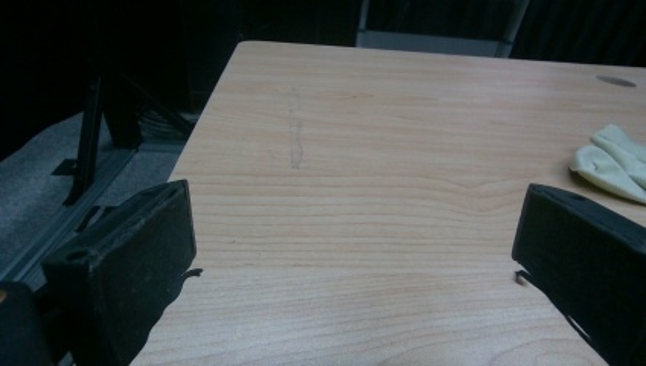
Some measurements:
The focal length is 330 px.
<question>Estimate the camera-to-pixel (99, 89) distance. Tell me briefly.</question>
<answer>From where the picture was taken, pixel (99, 89) is about 111.2 centimeters away.</answer>
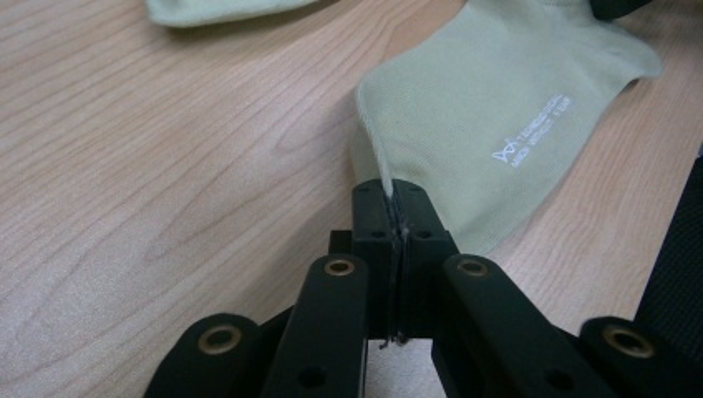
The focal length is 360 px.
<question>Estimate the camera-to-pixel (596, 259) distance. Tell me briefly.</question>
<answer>From where the picture was taken, pixel (596, 259) is about 12.7 centimeters away.</answer>
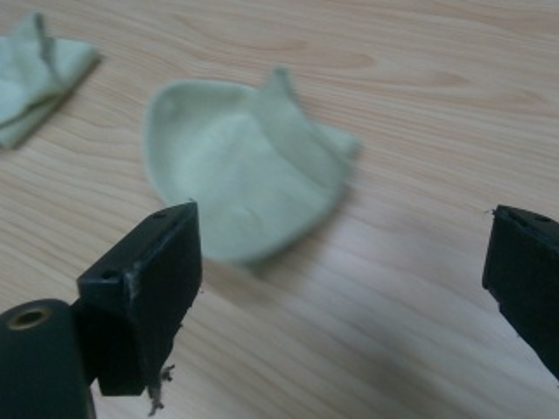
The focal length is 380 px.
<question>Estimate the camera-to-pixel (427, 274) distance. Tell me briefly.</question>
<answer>From where the picture was taken, pixel (427, 274) is about 14.0 centimeters away.</answer>
